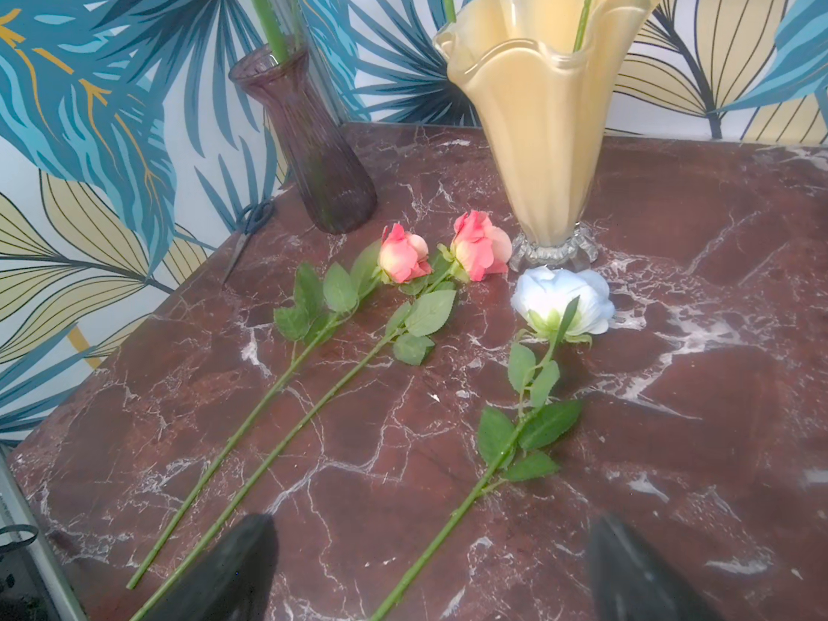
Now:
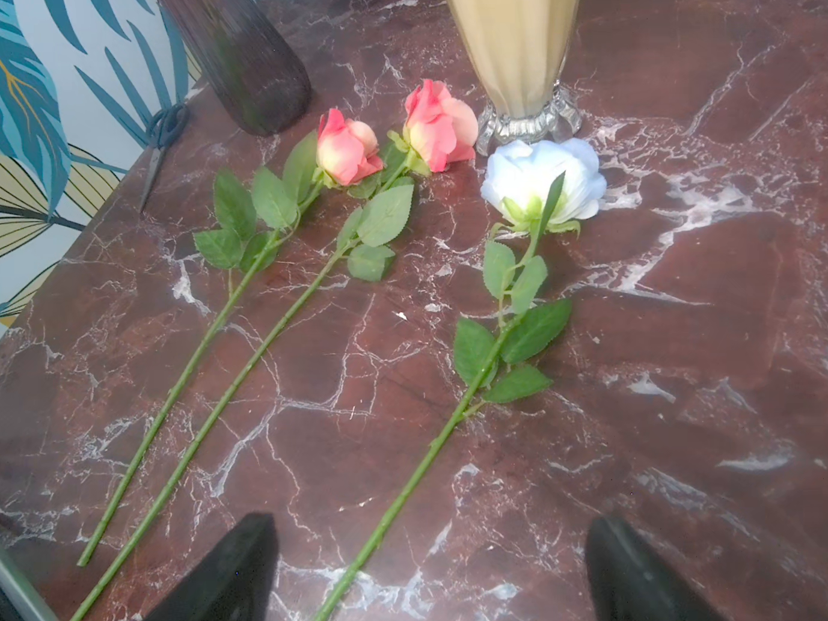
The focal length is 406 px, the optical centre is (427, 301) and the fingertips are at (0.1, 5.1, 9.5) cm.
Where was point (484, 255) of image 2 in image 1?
[509, 354]
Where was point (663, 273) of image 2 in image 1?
[662, 387]
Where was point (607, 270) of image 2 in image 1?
[614, 379]
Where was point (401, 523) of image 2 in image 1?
[419, 584]
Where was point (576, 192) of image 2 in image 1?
[589, 312]
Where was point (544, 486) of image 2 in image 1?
[549, 565]
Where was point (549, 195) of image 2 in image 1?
[566, 312]
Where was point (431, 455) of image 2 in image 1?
[451, 524]
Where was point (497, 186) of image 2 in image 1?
[524, 300]
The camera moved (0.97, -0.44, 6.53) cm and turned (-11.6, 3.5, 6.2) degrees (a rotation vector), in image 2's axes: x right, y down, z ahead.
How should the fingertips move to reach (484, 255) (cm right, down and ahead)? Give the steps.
Same point in image 1: (509, 354)
Lens distortion: small
With the camera's turn undone = (509, 354) rotated by (11.6, -3.5, -6.2) degrees = (484, 264)
Shift in y = 264 - 255 = 9 px, too small to triangulate
Depth ≈ 33.1 cm
Right of the camera ≈ 4.6 cm
Down from the camera ≈ -3.5 cm
From the fingertips = (right, down, depth) - fingertips = (4.6, -3.5, 33.1) - (0.1, 5.1, 9.5) = (4.5, -8.6, 23.6) cm
Would closing now pinch that exact spot? no
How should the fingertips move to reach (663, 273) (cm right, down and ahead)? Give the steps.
Same point in image 1: (662, 387)
Lens distortion: small
With the camera's turn undone = (662, 387) rotated by (11.6, -3.5, -6.2) degrees = (630, 279)
Shift in x = 630 - 663 = -33 px
Pixels from centre = 630 - 427 = 203 px
Depth = (focal length × move right - pixels from centre × move ahead) / shift = (406 × 0.97 - 203 × 6.53) / (-33) = (393.82 - 1325.59) / (-33) = -931.77 / (-33) = 28.2 cm
Right of the camera ≈ 16.5 cm
Down from the camera ≈ -1.8 cm
From the fingertips = (right, down, depth) - fingertips = (16.5, -1.8, 28.2) - (0.1, 5.1, 9.5) = (16.4, -6.9, 18.7) cm
Would closing now pinch that exact spot? no
